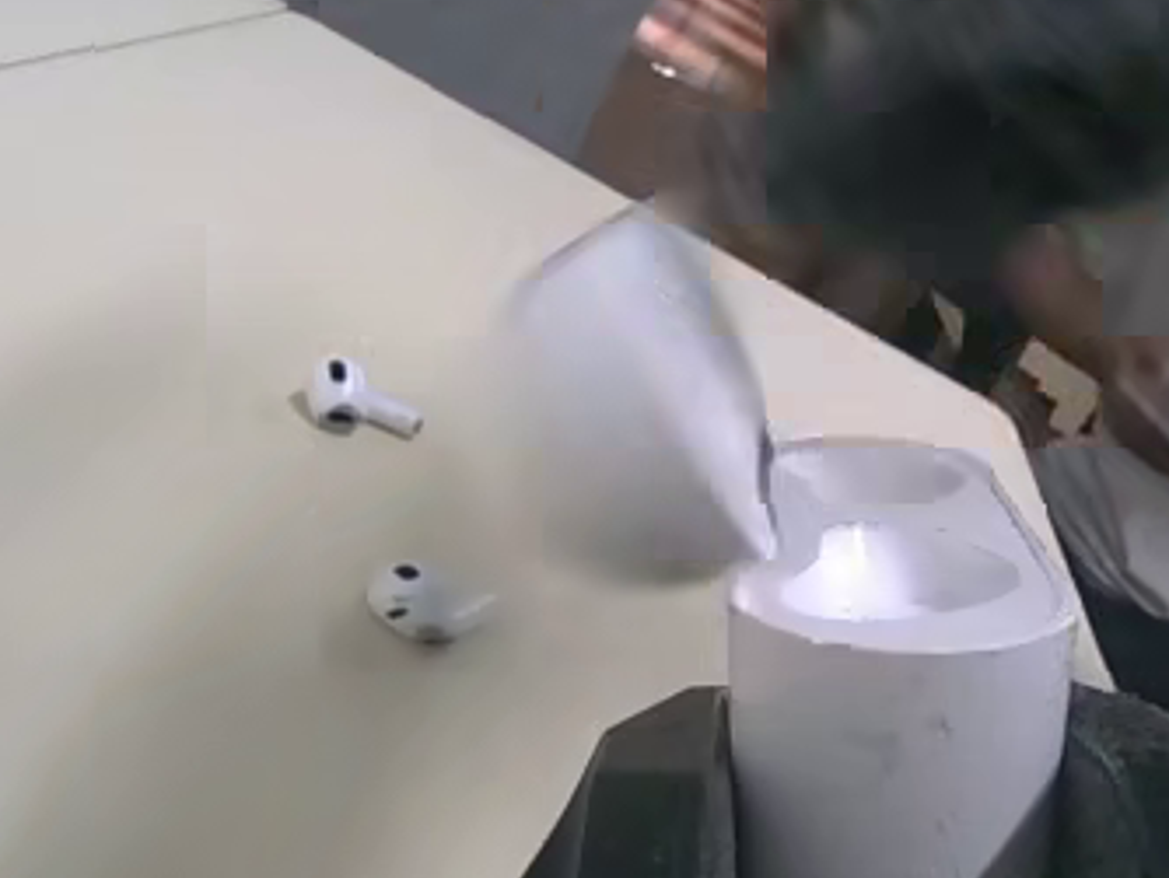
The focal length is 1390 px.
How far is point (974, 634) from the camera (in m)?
0.077
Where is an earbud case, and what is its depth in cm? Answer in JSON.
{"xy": [890, 792], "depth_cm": 7.8}
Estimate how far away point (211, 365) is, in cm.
32.8
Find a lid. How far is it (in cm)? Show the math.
Position in the image: (635, 407)
Endpoints: (566, 245), (700, 583)
Size in pixels = √((700 − 566)² + (583 − 245)²) = 364 px
True size ≈ 2.2 cm
Depth = focal length × true size ÷ size in pixels = 1390 × 2.2 ÷ 364 = 8.4 cm
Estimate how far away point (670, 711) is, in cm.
9.1
